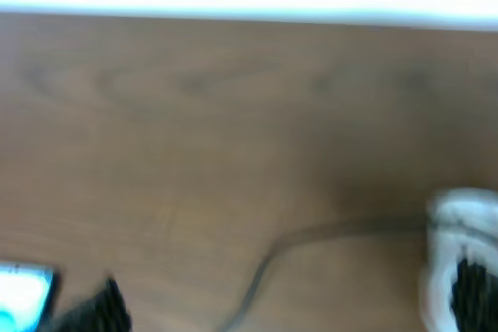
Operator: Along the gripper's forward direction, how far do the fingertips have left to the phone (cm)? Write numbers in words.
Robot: Fourteen centimetres
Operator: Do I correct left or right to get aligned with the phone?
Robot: Left
